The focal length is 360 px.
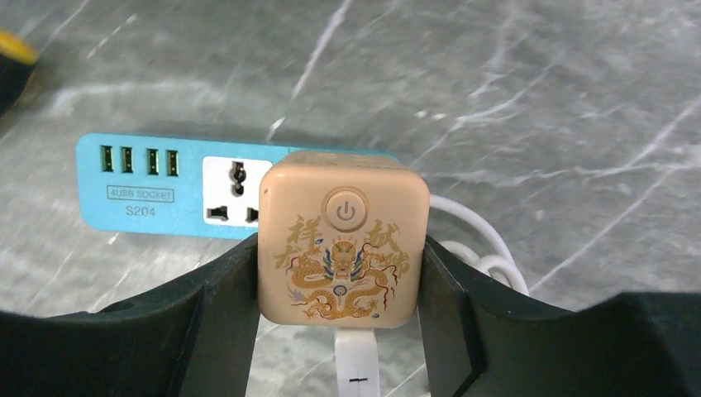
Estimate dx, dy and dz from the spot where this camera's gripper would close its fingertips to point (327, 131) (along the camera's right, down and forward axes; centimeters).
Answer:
(-1.1, -5.6, 5.9)

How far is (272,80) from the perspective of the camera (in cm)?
20.6

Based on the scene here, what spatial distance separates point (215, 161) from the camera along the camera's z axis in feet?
0.561

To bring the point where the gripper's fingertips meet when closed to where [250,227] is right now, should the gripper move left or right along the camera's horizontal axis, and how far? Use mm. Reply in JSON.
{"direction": "left", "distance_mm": 47}

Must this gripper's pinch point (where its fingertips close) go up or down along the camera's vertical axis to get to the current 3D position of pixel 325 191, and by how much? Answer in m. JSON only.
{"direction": "up", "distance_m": 0.020}

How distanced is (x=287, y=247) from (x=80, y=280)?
17.2 cm

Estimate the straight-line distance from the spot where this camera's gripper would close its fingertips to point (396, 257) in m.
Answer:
0.036

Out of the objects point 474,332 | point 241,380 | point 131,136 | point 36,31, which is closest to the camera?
point 474,332

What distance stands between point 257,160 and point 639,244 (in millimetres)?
230

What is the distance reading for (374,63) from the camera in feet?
0.678

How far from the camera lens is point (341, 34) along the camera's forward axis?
0.205 meters

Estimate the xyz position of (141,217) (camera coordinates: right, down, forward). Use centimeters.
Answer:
(-10.6, 1.0, 17.5)

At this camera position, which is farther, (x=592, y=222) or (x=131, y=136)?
(x=592, y=222)

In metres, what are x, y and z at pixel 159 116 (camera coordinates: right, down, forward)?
(-0.114, -0.046, 0.205)

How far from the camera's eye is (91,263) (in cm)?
20.9

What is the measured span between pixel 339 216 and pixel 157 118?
0.495ft

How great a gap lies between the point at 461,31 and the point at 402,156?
80 millimetres

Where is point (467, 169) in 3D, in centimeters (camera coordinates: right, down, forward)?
(6.5, -1.6, 21.2)

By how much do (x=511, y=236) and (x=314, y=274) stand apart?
0.144 meters

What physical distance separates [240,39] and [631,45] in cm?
22.9

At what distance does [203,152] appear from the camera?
171 mm

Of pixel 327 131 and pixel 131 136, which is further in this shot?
pixel 327 131

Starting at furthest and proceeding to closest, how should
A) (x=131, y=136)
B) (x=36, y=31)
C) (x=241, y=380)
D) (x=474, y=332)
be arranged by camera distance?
(x=36, y=31)
(x=131, y=136)
(x=241, y=380)
(x=474, y=332)

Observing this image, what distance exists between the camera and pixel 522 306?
72 mm

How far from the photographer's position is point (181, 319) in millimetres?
77

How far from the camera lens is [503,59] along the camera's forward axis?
0.209 m

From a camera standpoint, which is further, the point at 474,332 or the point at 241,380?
the point at 241,380
